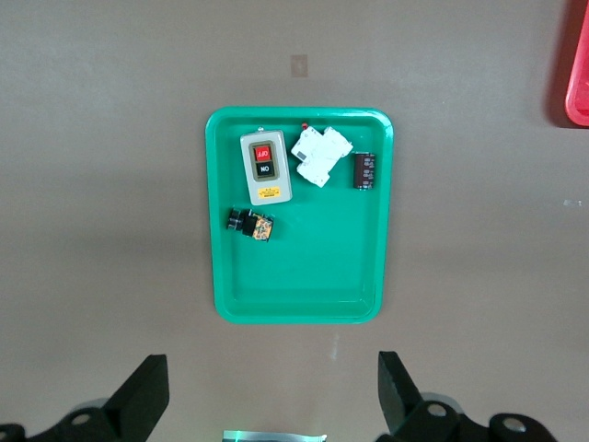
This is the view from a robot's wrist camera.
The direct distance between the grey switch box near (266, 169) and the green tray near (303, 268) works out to 180 millimeters.
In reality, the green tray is 264 millimeters wide.
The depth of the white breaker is 498 millimeters.
